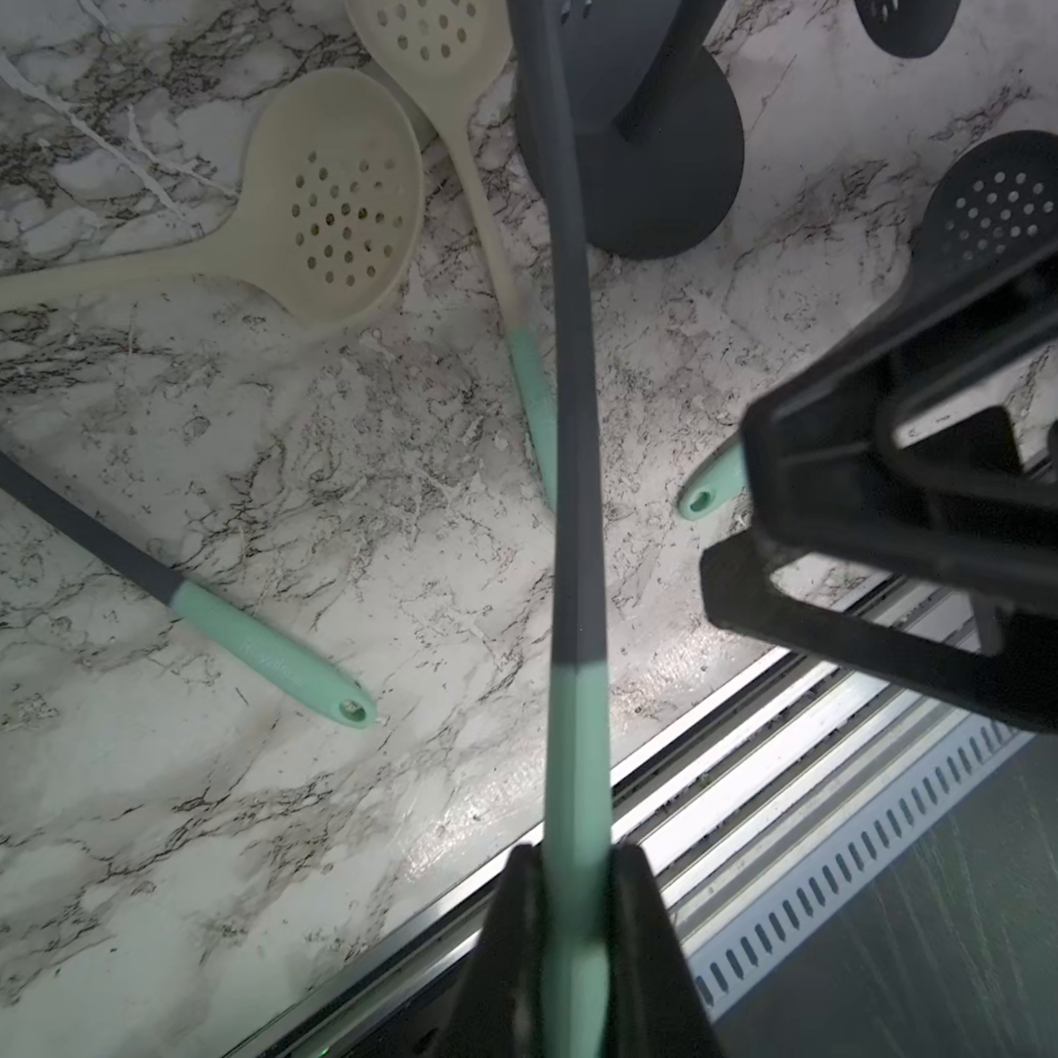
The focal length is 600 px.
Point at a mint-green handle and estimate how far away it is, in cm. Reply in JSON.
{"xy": [275, 654], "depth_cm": 28.6}
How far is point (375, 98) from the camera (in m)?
0.29
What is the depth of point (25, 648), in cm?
26.7
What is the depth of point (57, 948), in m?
0.27
